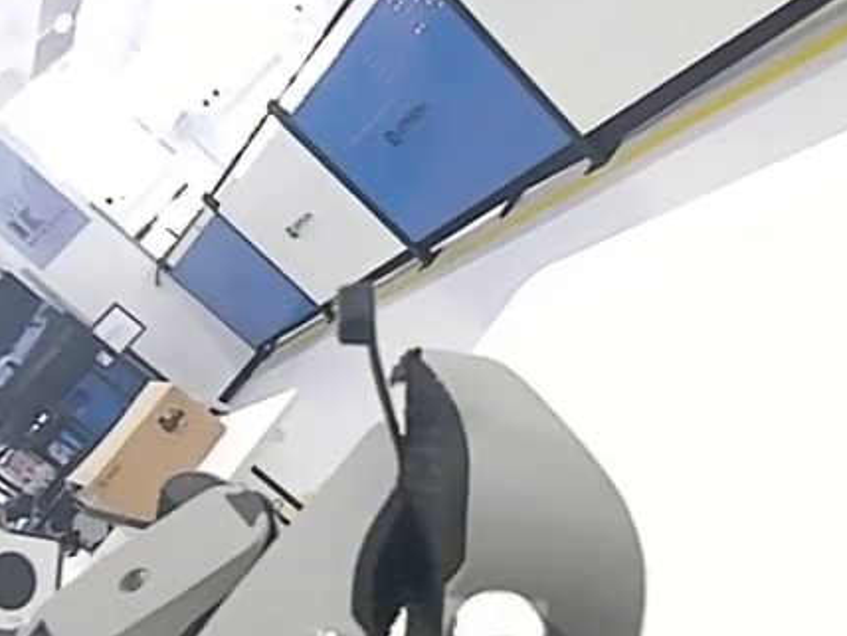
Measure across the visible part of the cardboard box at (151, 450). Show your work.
Real span ≈ 26.7 cm
Edge pixels: (100, 510), (194, 401)
Span in the image = √((194 - 100)² + (510 - 401)²) = 144 px
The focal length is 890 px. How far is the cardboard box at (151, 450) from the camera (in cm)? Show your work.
Depth = focal length · real span / span in the image = 890 · 26.7 / 144 = 165.0 cm
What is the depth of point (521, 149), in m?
3.04
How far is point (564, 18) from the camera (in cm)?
257.2
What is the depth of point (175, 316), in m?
4.29
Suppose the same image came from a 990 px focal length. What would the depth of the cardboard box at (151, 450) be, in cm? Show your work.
Depth = focal length · real span / span in the image = 990 · 26.7 / 144 = 183.6 cm
